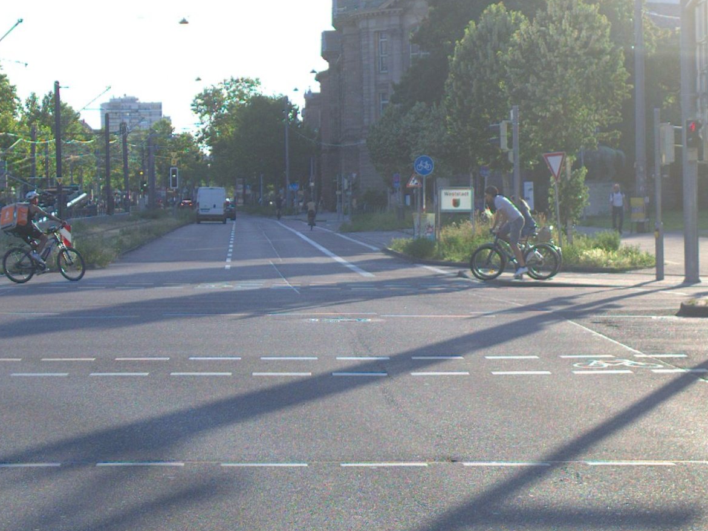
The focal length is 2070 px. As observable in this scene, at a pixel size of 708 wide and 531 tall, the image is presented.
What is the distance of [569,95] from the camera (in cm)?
5531

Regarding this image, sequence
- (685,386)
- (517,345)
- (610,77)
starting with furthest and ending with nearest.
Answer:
(610,77)
(517,345)
(685,386)

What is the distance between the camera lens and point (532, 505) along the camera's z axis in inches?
422

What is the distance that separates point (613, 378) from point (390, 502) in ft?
24.8

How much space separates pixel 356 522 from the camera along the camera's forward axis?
10071 mm

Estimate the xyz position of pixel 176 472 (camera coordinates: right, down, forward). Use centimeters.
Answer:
(-101, 117, 1181)

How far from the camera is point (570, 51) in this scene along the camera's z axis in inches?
2192

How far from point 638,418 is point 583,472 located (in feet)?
9.53

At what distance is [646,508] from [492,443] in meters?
2.90

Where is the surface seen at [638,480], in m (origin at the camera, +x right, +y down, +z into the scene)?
(1.56, 1.17, 11.47)

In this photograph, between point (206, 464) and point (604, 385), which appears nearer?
point (206, 464)

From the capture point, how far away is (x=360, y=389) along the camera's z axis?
16.9 metres

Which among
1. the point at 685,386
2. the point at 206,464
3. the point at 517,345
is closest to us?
the point at 206,464

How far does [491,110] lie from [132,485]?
59.2 m

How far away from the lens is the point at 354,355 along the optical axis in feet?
67.4

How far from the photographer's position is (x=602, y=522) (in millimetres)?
10067

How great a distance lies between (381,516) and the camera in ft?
33.5

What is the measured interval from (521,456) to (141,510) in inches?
125

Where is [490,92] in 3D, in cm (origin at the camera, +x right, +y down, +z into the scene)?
(458, -580, 7003)

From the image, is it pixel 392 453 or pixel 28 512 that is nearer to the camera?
pixel 28 512

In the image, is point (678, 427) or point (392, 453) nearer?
point (392, 453)

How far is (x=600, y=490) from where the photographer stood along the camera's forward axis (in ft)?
36.7

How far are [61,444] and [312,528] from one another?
3.49 metres
